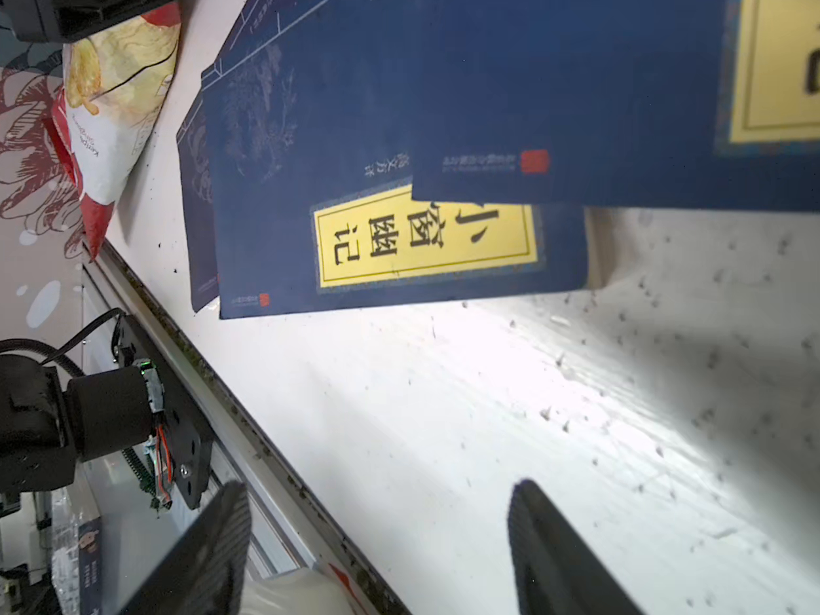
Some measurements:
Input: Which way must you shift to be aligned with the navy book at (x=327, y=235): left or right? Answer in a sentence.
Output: I'd say left.
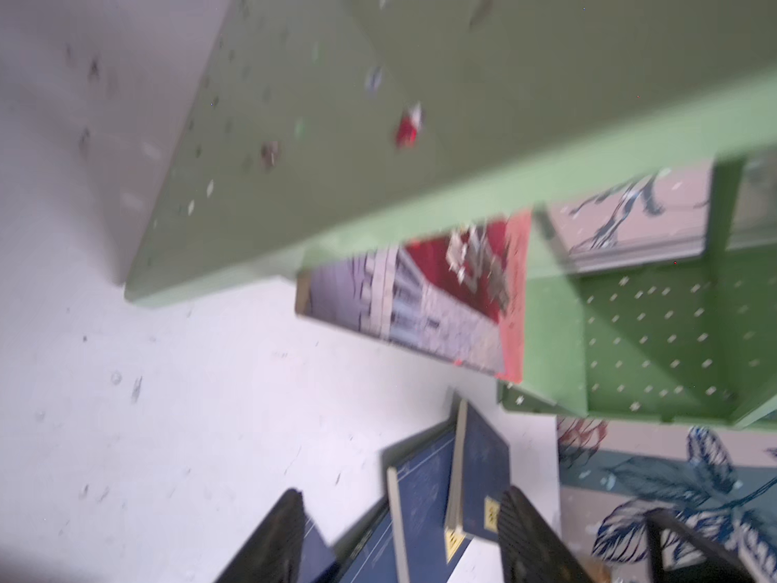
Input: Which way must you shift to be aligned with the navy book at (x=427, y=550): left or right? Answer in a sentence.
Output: I'd say right.
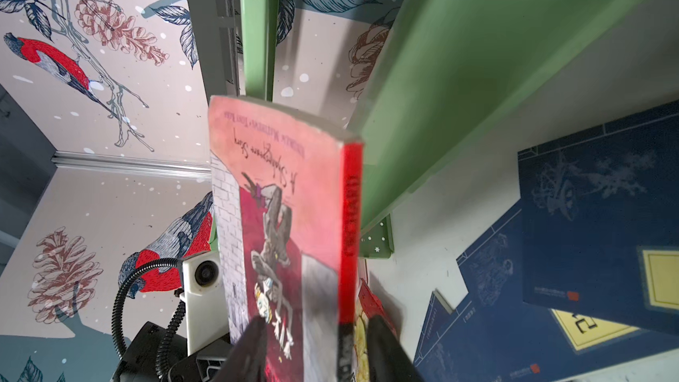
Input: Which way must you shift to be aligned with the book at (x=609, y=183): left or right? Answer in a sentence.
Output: I'd say right.
